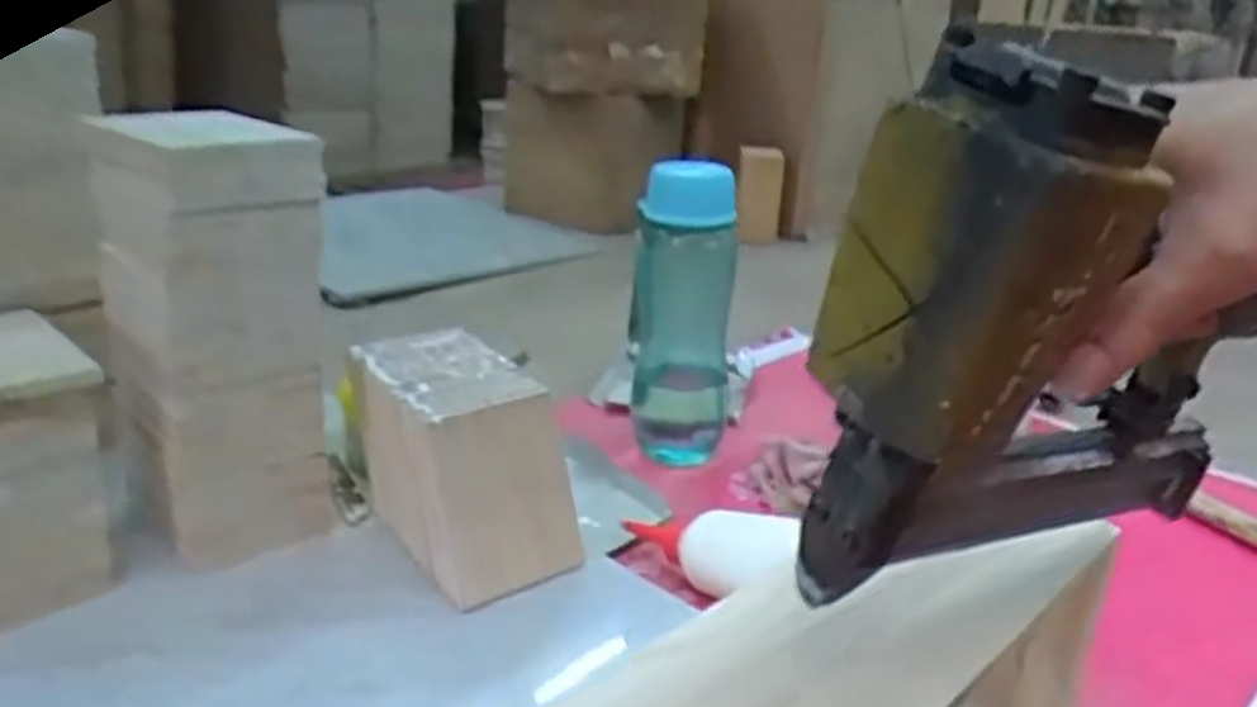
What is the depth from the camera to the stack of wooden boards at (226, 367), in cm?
60.8
